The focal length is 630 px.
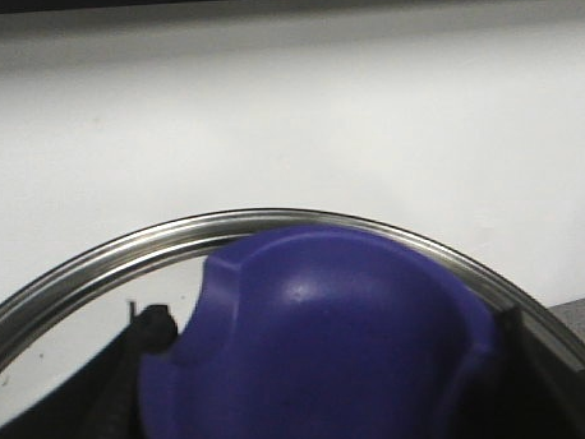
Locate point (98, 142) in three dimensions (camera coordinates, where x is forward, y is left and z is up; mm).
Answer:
(350, 105, 43)

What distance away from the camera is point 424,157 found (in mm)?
426

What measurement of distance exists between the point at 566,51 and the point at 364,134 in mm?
154

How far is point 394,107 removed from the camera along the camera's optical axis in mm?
398

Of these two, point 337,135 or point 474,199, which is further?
point 474,199

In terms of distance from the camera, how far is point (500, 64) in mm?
405

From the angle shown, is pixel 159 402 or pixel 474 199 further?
pixel 474 199

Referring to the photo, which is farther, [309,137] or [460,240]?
[460,240]

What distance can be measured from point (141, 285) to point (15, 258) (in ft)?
0.75

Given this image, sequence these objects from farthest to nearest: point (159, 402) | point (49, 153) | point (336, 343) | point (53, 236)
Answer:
point (53, 236)
point (49, 153)
point (336, 343)
point (159, 402)

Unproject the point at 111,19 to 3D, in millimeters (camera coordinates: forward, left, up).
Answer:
(319, 91, 101)

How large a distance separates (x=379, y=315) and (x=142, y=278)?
0.267 feet

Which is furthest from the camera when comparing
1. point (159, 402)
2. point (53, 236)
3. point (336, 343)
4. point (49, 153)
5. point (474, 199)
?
point (474, 199)

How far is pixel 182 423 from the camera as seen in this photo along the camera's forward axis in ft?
0.31

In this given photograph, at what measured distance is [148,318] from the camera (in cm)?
10.5

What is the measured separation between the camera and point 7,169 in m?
0.34

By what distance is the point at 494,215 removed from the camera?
0.47m

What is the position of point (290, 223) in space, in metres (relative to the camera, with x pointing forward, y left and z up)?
(0.192, 0.001, -0.001)

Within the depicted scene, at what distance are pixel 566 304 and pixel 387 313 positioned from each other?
1.640ft

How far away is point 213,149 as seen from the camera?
0.38 metres

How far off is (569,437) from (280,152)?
32.3 centimetres

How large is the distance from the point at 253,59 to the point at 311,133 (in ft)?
0.20

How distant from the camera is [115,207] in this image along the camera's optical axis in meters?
0.38
